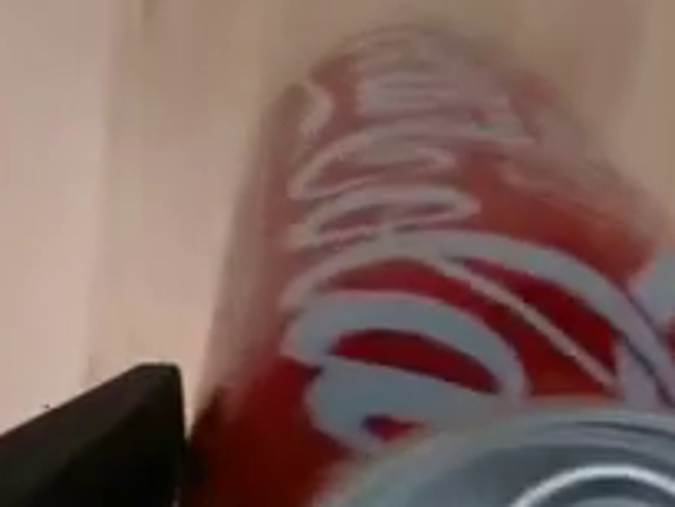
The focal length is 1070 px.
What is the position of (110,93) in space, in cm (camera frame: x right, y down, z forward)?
(-3.9, -2.8, 19.4)

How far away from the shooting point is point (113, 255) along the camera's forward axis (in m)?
0.206

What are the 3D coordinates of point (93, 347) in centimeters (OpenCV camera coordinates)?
(-4.6, 1.8, 21.3)

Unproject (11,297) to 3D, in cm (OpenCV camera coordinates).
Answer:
(-6.0, 0.8, 20.9)

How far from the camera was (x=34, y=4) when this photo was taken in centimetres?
18.8

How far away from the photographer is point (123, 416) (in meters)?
0.095

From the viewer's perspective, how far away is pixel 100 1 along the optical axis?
0.188m

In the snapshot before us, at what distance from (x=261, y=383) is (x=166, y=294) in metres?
0.116

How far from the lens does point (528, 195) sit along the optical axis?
0.109 metres

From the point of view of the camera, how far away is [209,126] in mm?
196

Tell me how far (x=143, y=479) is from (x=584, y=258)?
44mm

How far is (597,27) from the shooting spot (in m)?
0.189

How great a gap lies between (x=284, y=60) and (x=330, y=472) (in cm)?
12.0

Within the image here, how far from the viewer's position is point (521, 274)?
0.094m

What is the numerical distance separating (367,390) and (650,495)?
0.94 inches

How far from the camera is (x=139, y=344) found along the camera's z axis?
213mm
